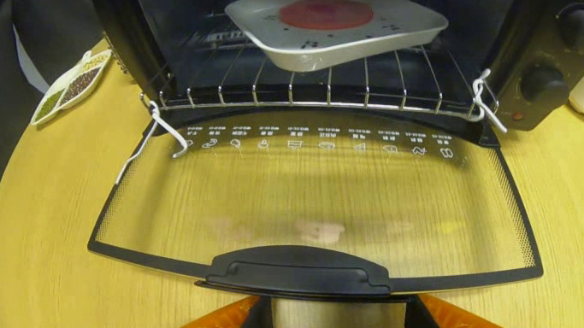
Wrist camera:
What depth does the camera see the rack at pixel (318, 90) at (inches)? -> 7.2 inches
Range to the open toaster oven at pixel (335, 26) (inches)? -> 7.1 inches
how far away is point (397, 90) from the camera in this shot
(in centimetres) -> 17.2 centimetres
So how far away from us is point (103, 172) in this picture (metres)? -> 0.232 metres
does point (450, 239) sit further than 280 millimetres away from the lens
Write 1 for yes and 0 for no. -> 0
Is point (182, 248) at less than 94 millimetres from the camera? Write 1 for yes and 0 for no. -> 0
